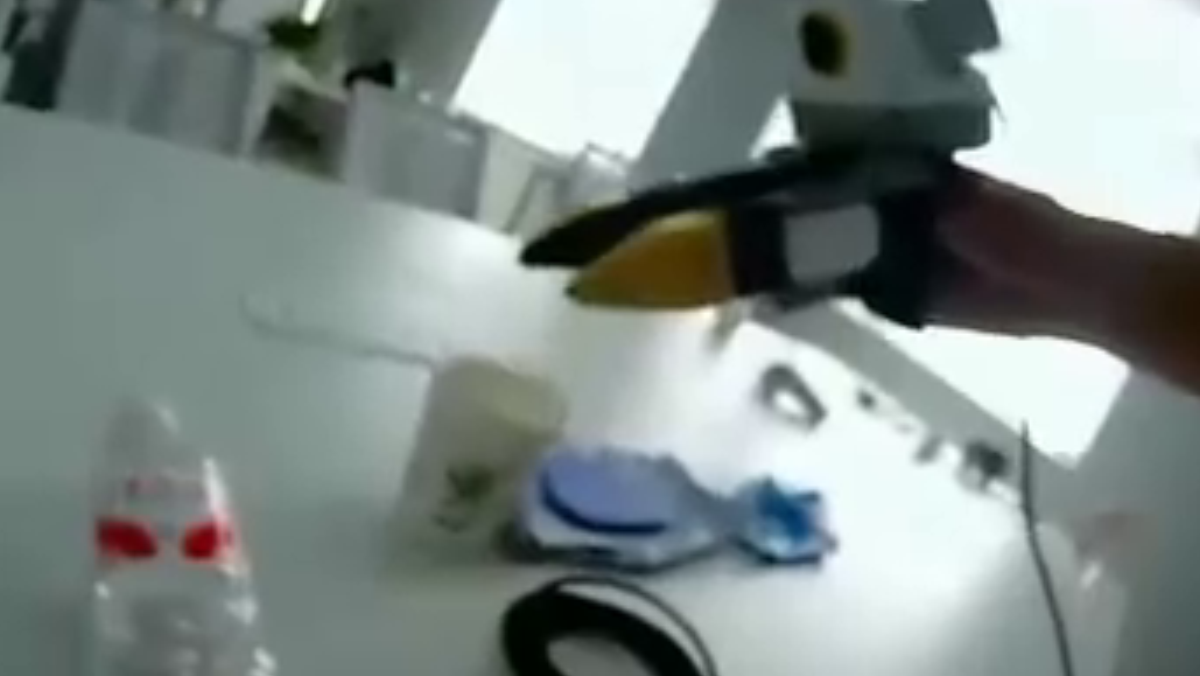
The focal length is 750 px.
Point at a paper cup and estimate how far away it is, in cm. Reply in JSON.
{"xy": [495, 415], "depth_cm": 33.7}
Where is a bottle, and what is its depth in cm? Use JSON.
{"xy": [183, 667], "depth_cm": 17.4}
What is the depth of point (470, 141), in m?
1.80
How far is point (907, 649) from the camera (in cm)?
50.9
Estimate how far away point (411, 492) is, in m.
0.37
